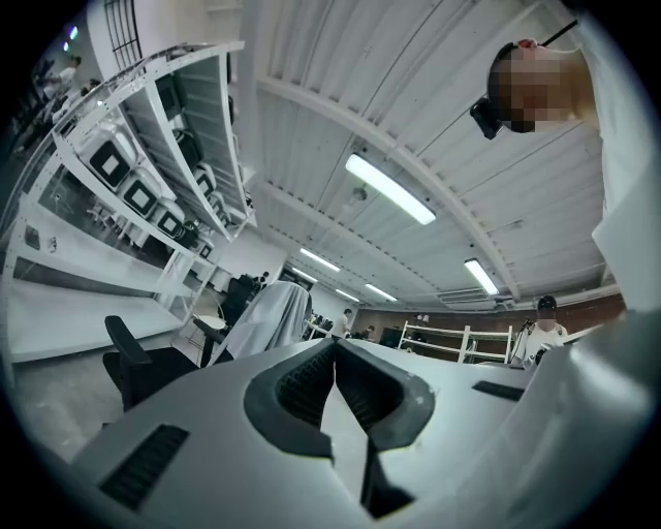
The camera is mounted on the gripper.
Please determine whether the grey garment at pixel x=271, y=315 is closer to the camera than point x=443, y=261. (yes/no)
Yes.

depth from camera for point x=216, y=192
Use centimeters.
131.1 centimeters.

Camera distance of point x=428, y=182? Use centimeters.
141.4 centimeters.

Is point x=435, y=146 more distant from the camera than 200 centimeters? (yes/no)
No.

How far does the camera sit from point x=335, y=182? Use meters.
2.245 meters.

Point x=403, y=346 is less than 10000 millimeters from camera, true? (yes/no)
Yes.

